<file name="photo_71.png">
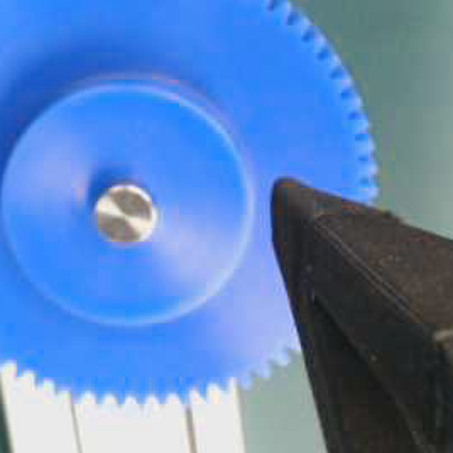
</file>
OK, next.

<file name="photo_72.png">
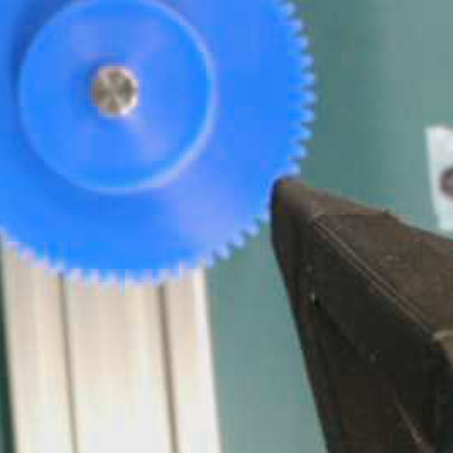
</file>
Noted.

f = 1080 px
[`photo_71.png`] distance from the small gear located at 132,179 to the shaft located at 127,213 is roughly 0.3 inches
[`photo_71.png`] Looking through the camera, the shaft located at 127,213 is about 8.6 inches away.
